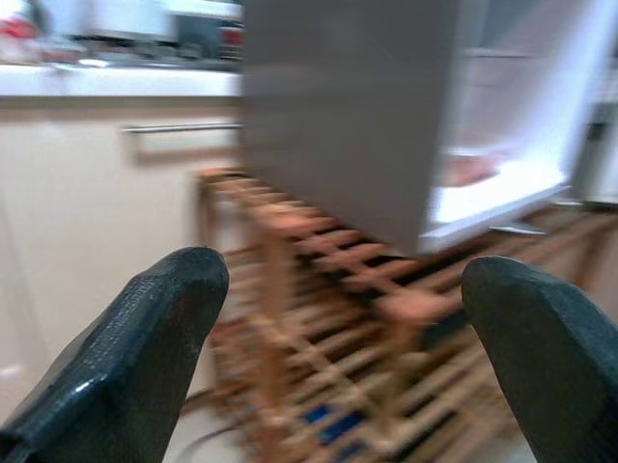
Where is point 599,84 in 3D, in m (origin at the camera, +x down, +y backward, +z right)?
(-0.219, -0.578, 0.427)

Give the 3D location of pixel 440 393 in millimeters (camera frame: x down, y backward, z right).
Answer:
(220, -530, 175)

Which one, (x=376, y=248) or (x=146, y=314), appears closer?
(x=146, y=314)

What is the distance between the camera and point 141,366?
0.061m

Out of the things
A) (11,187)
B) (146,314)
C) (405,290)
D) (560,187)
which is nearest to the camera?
(146,314)

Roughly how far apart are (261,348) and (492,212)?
40.0cm

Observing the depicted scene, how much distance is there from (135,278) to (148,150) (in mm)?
601

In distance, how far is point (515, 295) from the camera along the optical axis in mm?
78

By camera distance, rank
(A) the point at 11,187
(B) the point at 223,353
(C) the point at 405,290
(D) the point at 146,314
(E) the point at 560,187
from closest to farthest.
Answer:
1. (D) the point at 146,314
2. (C) the point at 405,290
3. (A) the point at 11,187
4. (E) the point at 560,187
5. (B) the point at 223,353

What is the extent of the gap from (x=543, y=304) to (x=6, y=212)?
0.660 m

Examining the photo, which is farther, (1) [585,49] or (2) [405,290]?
(1) [585,49]

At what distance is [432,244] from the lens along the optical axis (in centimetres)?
43.9

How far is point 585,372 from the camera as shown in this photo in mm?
63

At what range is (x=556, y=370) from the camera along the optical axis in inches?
2.73

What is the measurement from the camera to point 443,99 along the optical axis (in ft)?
1.193

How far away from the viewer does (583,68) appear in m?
0.585

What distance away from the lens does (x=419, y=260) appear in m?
0.438

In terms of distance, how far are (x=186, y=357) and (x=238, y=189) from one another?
563 millimetres

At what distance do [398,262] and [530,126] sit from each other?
0.408 meters

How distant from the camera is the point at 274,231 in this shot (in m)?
0.501

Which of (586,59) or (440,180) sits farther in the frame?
(586,59)

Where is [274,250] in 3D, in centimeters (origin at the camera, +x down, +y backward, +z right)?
(2.5, -51.6, -4.9)

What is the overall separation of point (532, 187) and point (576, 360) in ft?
2.147
